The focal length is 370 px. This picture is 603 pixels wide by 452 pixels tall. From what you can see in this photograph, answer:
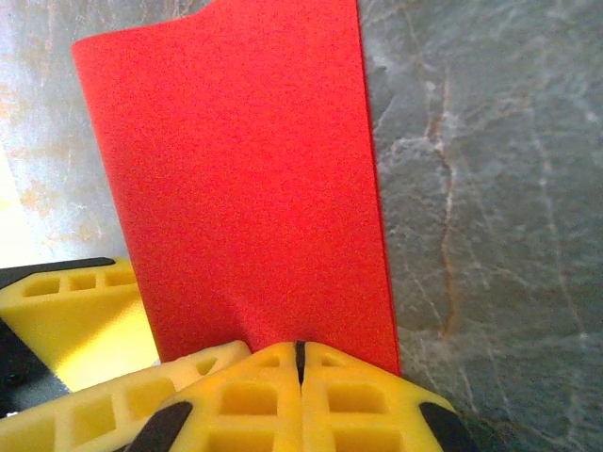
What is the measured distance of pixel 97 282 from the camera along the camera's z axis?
0.413ft

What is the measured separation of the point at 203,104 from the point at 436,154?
5.8 cm

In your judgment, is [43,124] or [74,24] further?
[43,124]

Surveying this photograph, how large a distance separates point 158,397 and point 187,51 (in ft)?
0.268

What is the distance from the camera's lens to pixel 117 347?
13.1cm

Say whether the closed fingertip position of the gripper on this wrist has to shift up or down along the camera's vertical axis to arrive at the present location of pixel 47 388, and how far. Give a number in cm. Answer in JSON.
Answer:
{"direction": "down", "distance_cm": 2.1}

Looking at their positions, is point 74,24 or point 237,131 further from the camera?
point 74,24

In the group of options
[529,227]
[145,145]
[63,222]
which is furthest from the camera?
[63,222]

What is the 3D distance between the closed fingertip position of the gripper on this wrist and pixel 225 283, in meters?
0.031

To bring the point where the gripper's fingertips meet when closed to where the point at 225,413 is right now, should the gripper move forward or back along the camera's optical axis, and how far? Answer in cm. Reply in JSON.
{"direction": "back", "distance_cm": 2.6}

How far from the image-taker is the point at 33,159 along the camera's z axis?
33.2cm

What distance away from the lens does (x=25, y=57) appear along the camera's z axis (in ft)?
0.803

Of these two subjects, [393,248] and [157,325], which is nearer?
[393,248]

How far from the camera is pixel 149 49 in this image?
94 millimetres

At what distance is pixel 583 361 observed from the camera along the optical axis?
4.8cm

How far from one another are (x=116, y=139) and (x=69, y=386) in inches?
3.49

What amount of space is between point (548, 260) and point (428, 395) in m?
0.033

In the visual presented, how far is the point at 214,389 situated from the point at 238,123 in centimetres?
5.6

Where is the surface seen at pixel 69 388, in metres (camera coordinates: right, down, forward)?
(-0.083, 0.058, 0.128)

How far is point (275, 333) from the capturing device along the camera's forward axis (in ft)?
0.319

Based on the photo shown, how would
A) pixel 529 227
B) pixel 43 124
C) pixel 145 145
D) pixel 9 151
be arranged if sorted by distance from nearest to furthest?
pixel 529 227
pixel 145 145
pixel 43 124
pixel 9 151

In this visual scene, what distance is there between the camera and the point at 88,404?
79 millimetres

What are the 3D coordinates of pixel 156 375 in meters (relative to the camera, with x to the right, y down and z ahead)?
(-0.036, 0.037, 0.088)

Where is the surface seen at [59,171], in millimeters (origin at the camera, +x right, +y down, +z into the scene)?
(-176, -37, 262)

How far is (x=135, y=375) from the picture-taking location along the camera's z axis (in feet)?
0.289

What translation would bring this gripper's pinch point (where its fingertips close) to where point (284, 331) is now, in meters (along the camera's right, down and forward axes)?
(-0.006, -0.007, 0.001)
